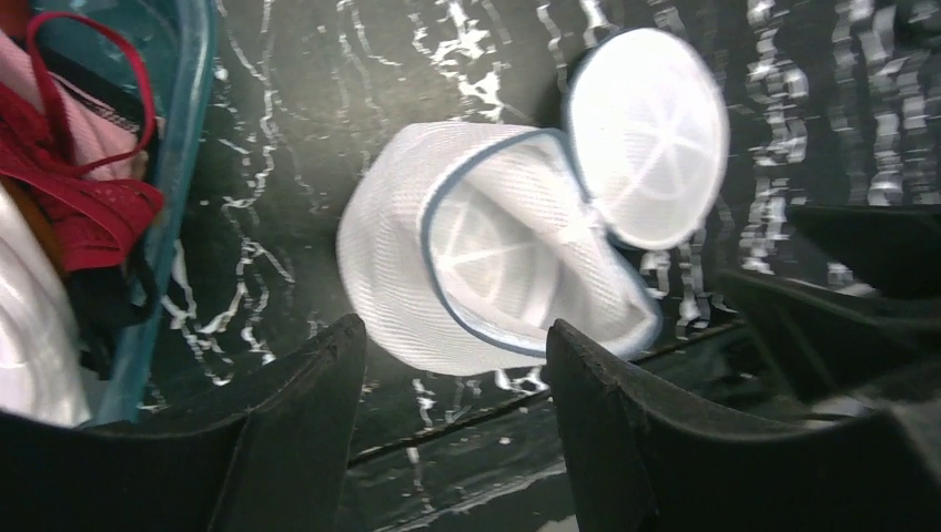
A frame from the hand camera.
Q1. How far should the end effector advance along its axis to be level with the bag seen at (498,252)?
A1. 16.0 centimetres.

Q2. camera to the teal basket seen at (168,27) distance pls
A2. 28.1 centimetres.

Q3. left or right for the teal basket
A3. Left.

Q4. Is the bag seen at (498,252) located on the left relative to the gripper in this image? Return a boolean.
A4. False

